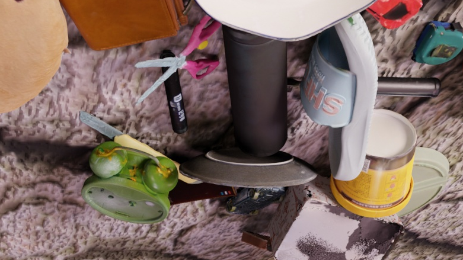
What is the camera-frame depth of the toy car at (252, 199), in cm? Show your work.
Opposite edges: (227, 201), (279, 200)
Real span parallel to the image plane ≈ 8.2 cm
Span in pixels = sqrt((279 - 227)^2 + (201 - 200)^2) = 52 px
Focal length ≈ 540 px
Depth = focal length * real span / span in pixels = 540 * 8.2 / 52 = 85.2 cm
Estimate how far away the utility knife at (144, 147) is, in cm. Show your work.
Opposite edges: (79, 113), (199, 183)
Real span parallel to the image plane ≈ 18.3 cm
Span in pixels = sqrt((199 - 79)^2 + (183 - 113)^2) = 139 px
Depth = focal length * real span / span in pixels = 540 * 18.3 / 139 = 71.1 cm
